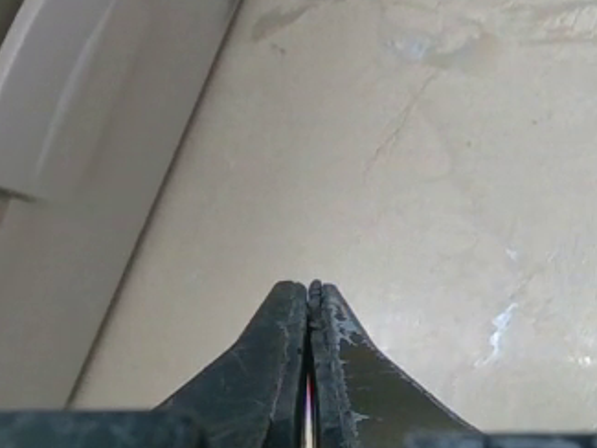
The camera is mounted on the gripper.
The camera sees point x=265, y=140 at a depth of 389 mm.
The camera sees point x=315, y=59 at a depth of 386 mm.
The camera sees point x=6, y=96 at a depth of 280 mm.
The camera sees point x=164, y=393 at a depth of 384 mm.
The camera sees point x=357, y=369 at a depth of 99 mm.
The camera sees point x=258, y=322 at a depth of 119 mm.
